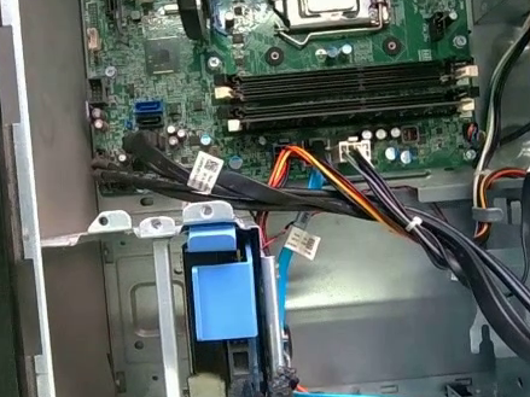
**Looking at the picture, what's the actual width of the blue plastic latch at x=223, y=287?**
Around 0.8 inches, I'd say.

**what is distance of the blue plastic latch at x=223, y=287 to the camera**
Close to 6.5 inches.

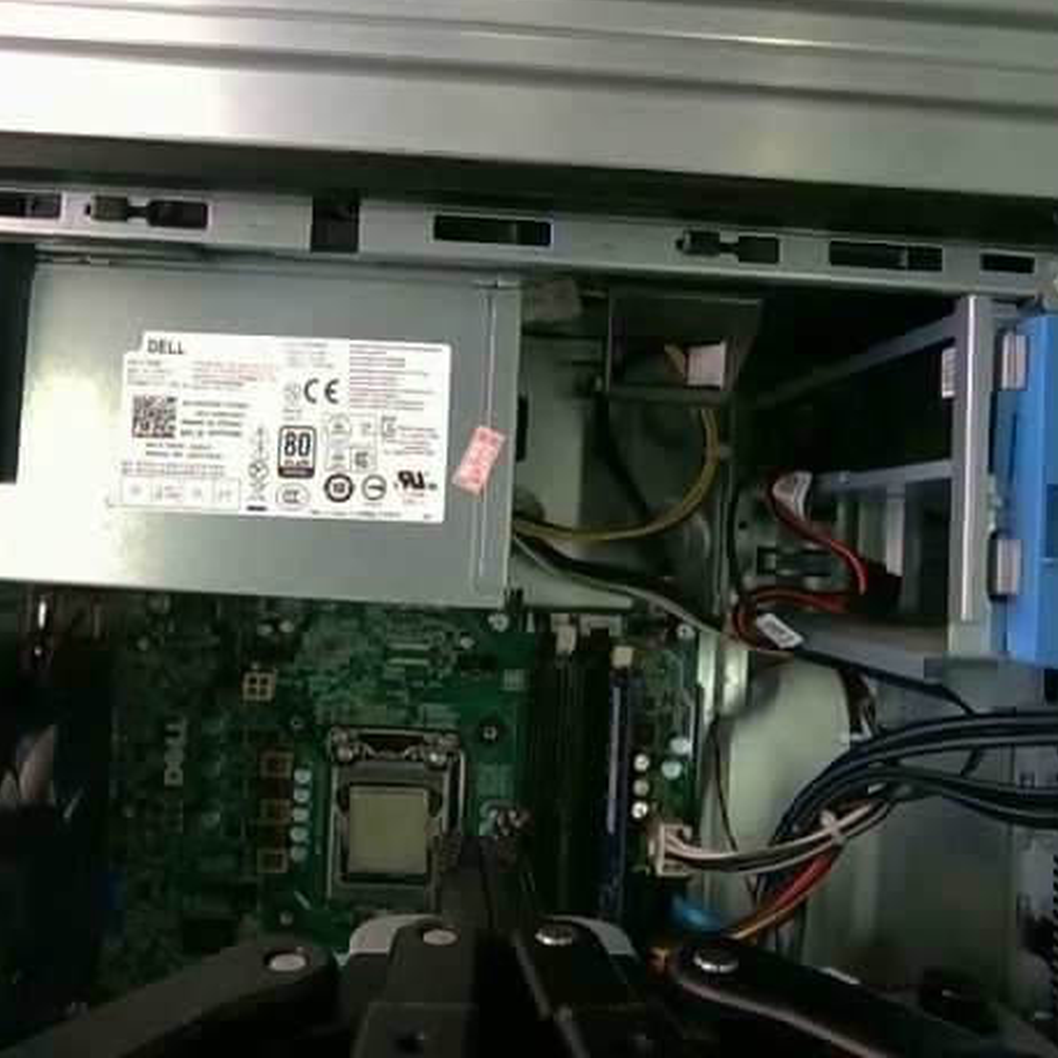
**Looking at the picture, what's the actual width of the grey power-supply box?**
Around 3.1 inches, I'd say.

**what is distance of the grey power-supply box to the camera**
Close to 8.5 inches.

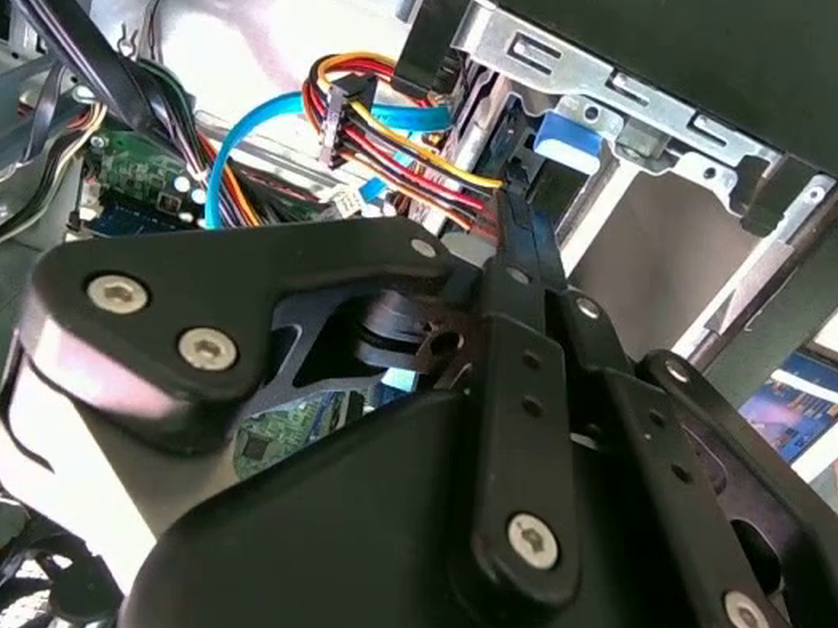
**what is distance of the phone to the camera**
Close to 15.9 inches.

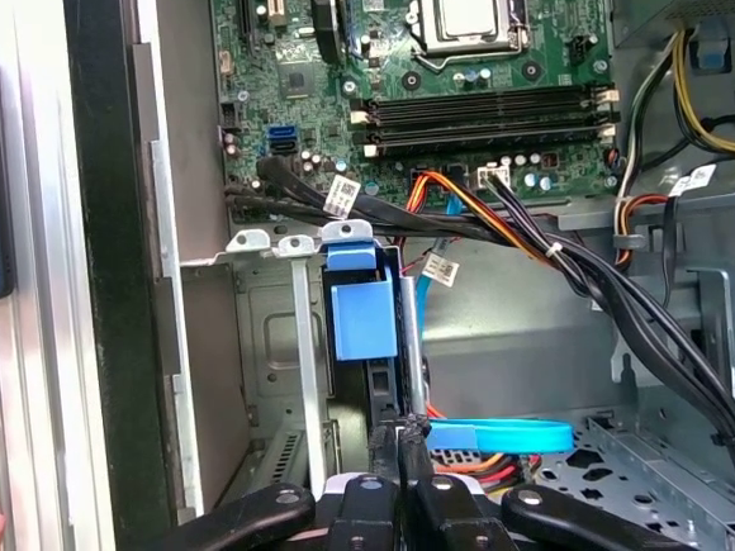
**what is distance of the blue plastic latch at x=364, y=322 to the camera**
Close to 6.8 inches.

